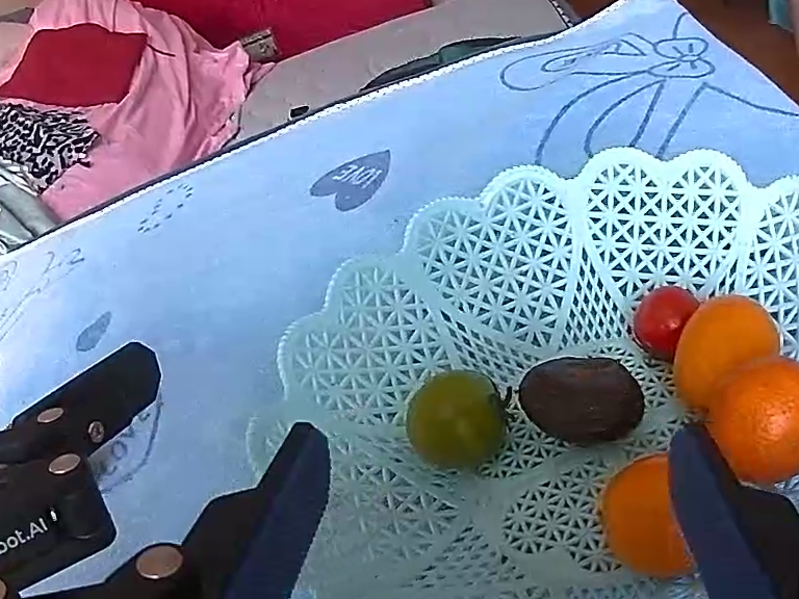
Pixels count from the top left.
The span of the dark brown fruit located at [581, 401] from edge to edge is 0.042 meters.
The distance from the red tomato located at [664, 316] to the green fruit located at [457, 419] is 0.085 meters.
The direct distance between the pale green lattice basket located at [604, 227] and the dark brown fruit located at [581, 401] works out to 0.090 meters.
